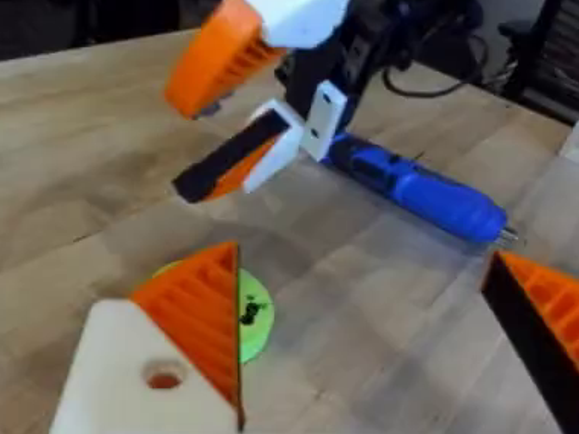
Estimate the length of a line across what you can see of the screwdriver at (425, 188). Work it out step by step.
True size ≈ 4.3 cm
Edge pixels: (413, 213), (434, 172)
Size in the image = sqrt((434 - 413)^2 + (213 - 172)^2) = 46 px
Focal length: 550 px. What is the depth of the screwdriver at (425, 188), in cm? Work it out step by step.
Distance from the camera = focal length * true size / size in the image = 550 * 4.3 / 46 = 51.4 cm
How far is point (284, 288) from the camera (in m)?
0.428
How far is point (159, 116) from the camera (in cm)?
61.4
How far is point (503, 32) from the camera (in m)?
1.714
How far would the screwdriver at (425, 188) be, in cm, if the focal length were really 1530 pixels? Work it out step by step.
Distance from the camera = focal length * true size / size in the image = 1530 * 4.3 / 46 = 143.0 cm
